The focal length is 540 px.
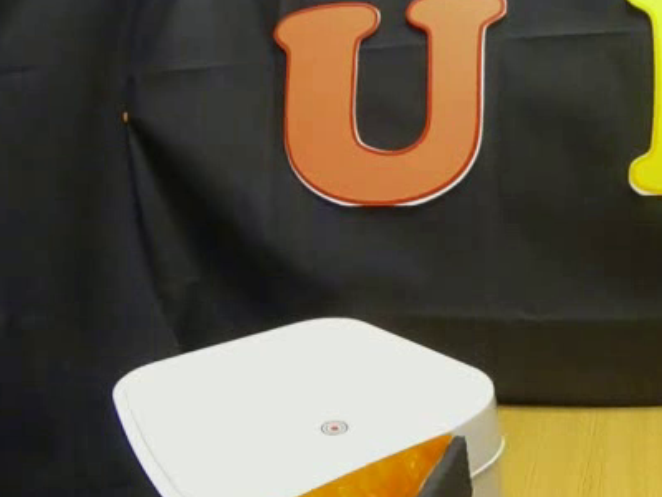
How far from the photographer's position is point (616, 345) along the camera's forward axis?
53.3 centimetres

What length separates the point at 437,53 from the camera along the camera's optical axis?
1.806 feet

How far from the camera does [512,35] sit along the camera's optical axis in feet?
1.67

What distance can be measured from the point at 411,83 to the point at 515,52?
0.12 metres

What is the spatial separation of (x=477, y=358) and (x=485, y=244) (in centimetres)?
16.6

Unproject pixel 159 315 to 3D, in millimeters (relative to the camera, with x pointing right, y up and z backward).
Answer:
(-276, -111, -788)

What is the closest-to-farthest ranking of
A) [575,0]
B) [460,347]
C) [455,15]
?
[575,0]
[455,15]
[460,347]

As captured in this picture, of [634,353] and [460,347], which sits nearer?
[634,353]

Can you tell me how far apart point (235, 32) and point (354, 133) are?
0.26 metres

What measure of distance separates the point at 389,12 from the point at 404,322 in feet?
1.36

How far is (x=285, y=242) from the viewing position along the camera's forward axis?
0.67 m

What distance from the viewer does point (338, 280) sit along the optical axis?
655mm

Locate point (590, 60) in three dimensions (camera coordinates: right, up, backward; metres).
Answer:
(0.253, 0.227, -0.470)

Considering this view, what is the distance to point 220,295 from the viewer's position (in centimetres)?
76.3

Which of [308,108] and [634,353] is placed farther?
[308,108]

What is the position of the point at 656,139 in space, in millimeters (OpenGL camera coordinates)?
(320, 128, -448)

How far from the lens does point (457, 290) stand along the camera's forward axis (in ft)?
1.93

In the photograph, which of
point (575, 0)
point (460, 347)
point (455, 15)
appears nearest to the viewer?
point (575, 0)

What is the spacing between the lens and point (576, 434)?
1.851ft

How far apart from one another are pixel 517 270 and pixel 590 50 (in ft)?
0.94

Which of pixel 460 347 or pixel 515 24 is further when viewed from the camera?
pixel 460 347

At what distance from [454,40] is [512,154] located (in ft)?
0.54

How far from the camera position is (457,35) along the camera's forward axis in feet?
1.76
